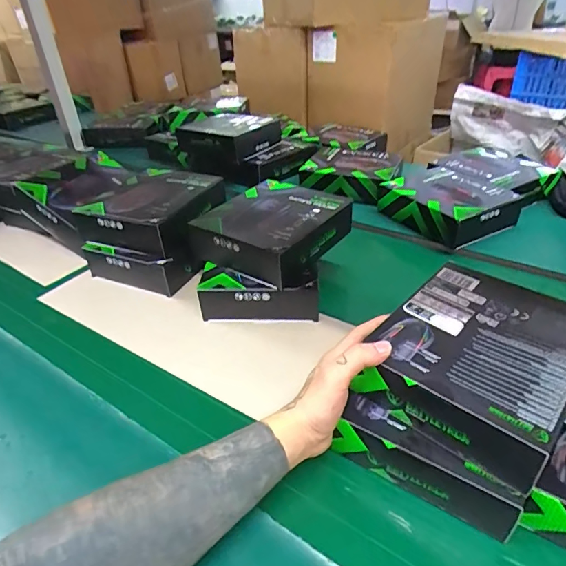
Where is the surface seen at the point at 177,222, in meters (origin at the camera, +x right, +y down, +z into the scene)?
(-0.147, -0.085, 0.589)

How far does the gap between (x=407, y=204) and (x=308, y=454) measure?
0.484 metres

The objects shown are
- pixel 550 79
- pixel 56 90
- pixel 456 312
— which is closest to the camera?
pixel 456 312

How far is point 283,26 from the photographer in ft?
4.948

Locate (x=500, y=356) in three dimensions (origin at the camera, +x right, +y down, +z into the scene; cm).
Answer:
(18.4, 6.2, 35.7)

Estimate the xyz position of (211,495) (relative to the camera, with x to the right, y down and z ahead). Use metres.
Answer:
(-0.054, 0.159, 0.316)

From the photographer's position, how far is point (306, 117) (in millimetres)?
1653

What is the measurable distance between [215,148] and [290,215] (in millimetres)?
413

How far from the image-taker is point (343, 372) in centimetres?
34.7

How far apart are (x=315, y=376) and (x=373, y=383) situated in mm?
51

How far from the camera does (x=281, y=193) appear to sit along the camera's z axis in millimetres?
640

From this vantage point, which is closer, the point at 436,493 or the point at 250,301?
the point at 436,493

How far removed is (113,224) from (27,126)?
1.014 metres

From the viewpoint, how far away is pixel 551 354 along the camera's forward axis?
35.1 cm

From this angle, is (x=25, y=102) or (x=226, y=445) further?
(x=25, y=102)

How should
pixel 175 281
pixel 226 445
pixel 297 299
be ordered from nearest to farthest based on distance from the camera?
pixel 226 445, pixel 297 299, pixel 175 281

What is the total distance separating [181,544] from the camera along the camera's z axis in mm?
297

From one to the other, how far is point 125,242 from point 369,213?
16.37 inches

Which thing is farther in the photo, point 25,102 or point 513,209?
point 25,102

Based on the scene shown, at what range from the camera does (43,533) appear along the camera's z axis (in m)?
0.272

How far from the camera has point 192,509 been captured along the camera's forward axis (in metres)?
0.306

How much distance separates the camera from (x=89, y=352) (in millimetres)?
529

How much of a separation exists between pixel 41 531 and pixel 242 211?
0.435 metres
